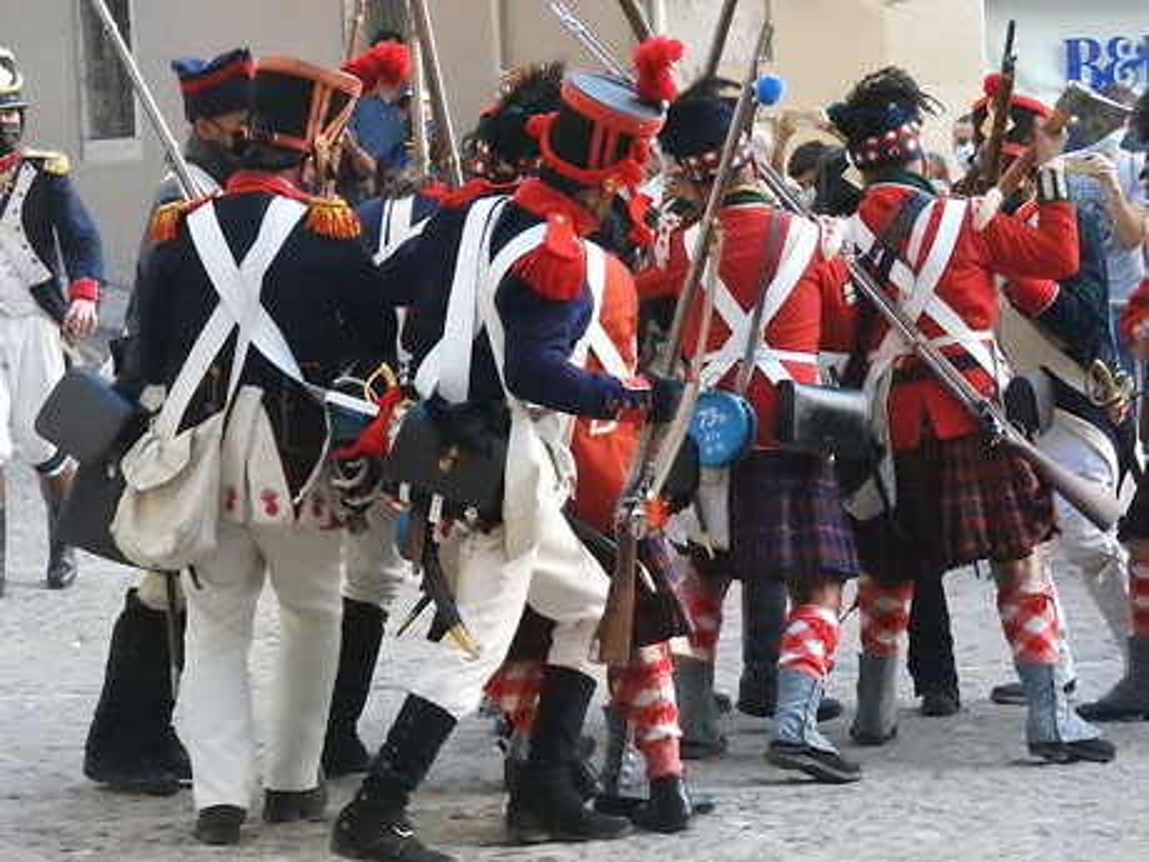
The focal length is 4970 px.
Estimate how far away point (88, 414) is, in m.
12.25
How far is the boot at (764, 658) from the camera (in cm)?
1400.1
